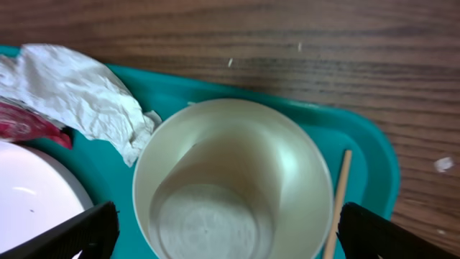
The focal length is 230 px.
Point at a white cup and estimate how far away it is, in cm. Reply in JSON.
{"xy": [230, 179], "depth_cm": 9.7}
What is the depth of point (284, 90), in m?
0.173
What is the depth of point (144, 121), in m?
0.172
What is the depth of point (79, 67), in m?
0.168
